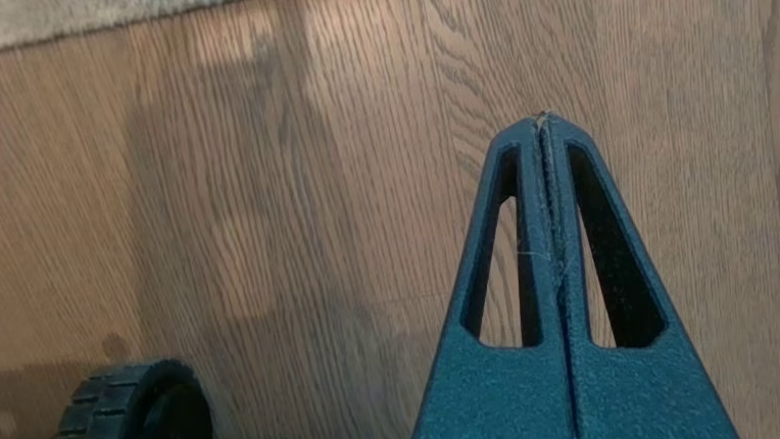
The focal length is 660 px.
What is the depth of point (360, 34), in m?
0.52
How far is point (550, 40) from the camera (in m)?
0.51
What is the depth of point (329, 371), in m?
0.59
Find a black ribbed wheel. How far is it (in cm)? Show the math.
Position in the image: (138, 415)
Opposite edges: (62, 416), (207, 406)
Span in the image = √((207 − 62)² + (416 − 406)²) = 145 px
Physical span ≈ 11.3 cm
Distance from the camera = focal length × physical span / span in the image = 660 × 11.3 / 145 = 51.4 cm
